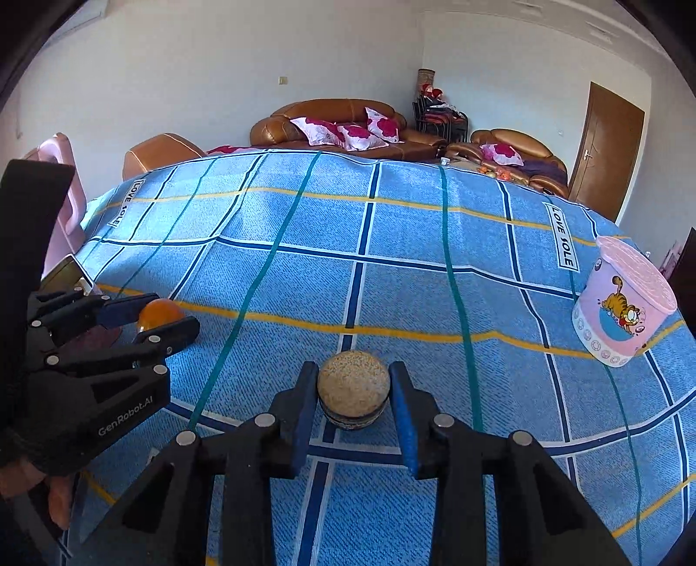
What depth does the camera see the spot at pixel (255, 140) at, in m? 1.975 metres
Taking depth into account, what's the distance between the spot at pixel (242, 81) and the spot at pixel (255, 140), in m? 0.630 metres
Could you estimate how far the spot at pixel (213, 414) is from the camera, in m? 0.128 metres
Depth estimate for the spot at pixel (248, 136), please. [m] 2.028 metres
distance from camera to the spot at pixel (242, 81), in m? 1.633 metres
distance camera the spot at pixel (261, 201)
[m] 0.261 metres
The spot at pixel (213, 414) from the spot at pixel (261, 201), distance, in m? 0.217 metres
